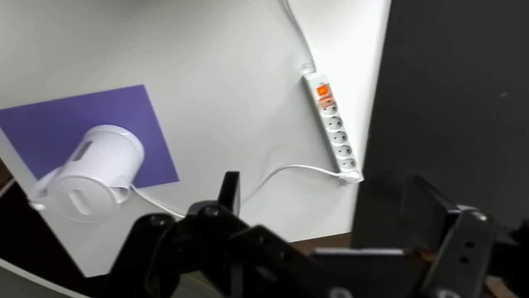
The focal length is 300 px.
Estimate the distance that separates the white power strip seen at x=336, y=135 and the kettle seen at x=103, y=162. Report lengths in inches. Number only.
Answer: 20.1
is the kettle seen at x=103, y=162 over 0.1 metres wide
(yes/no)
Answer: yes
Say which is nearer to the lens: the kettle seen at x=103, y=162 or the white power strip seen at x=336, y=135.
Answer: kettle
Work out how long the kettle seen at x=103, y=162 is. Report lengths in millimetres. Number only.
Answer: 216
